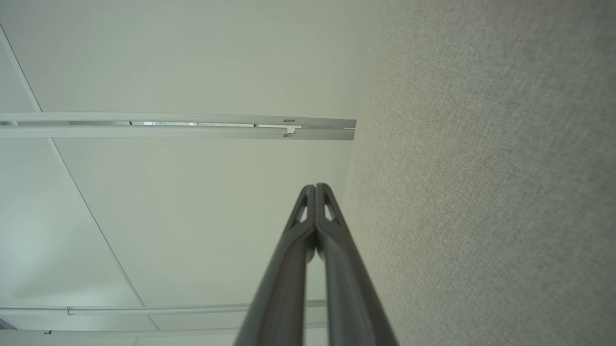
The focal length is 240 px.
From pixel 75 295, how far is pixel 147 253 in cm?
47.0

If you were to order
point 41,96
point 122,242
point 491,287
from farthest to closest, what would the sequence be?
1. point 122,242
2. point 41,96
3. point 491,287

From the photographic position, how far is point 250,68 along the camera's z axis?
0.68 meters

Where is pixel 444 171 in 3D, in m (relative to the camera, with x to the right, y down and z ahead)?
(0.112, 0.000, 0.191)

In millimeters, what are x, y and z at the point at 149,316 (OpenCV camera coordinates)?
(-767, 708, 1133)

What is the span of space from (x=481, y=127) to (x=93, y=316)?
5.438ft

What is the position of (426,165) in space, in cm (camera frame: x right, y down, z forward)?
(10.9, -0.6, 21.5)

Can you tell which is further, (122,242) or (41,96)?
(122,242)

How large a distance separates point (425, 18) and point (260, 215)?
0.81m

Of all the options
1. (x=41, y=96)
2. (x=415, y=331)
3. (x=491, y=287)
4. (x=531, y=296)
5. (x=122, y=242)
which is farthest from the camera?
(x=122, y=242)

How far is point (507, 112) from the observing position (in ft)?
0.46

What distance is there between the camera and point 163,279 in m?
1.01

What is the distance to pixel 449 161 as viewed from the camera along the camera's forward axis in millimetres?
186

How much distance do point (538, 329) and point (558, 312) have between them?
1.7 cm

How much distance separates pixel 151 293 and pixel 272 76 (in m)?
1.09

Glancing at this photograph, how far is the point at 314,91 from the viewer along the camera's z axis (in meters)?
0.73

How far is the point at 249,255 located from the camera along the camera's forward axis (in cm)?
99.8

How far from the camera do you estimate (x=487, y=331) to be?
0.15m

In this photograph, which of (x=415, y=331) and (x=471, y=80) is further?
(x=415, y=331)

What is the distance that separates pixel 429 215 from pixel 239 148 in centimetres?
66.0

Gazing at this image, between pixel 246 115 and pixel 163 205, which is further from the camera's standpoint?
pixel 163 205

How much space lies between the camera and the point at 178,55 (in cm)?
63.7

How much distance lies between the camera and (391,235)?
0.28 m
